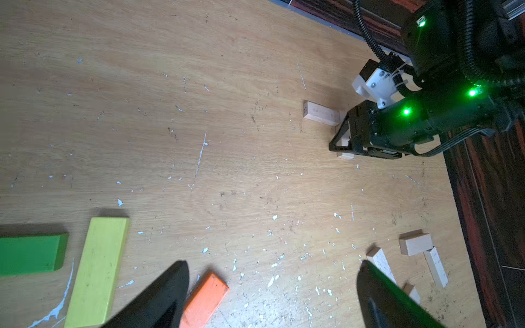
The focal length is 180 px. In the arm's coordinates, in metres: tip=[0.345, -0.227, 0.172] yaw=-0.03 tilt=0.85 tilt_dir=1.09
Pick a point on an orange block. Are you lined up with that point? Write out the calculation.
Orange block: at (204, 301)
Going straight down, the gripper lands at: (212, 240)
Error right in the image ≈ -0.006 m
Error up in the image ≈ -0.058 m
Image right, in the arm's axes = (cos(yaw), sin(yaw)) = (cos(-0.03), sin(-0.03)) = (1.000, -0.030)
Image up, in the arm's axes = (-sin(yaw), cos(yaw)) = (0.030, 1.000)
Move = error right × image right + error up × image up = -0.006 × (1.000, -0.030) + (-0.058) × (0.030, 1.000) = (-0.008, -0.058) m
Target = tip + move = (0.345, -0.227) + (-0.008, -0.058) = (0.337, -0.285) m
Length of the move = √((-0.008)² + (-0.058)²) = 0.059 m
Lined up (within 0.02 m)? 0.059 ≥ 0.02, so no
